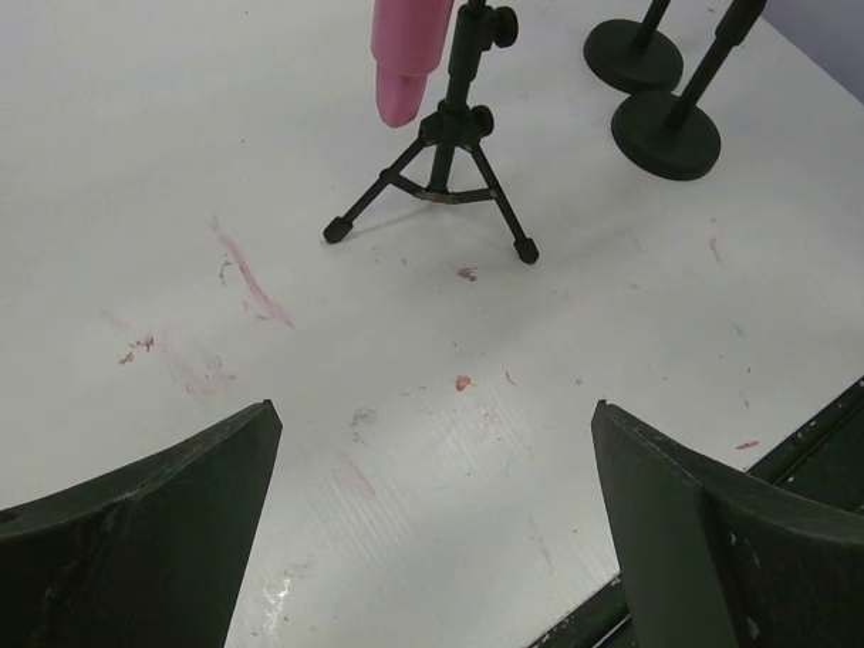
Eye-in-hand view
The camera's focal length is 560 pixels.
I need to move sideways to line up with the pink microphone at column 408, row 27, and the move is 1.4 cm to the left.
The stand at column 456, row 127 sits 28.7 cm from the gripper's fingertips.
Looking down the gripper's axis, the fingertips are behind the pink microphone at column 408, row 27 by 16.9 cm.
